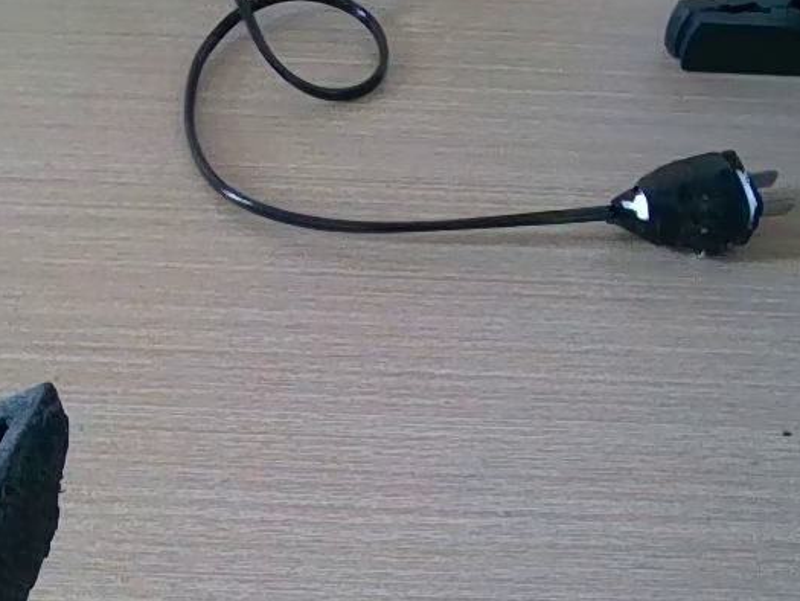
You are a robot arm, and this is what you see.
the plug seen at (x=689, y=209) depth from viewpoint	34cm
width of the plug seen at (x=689, y=209)	4cm
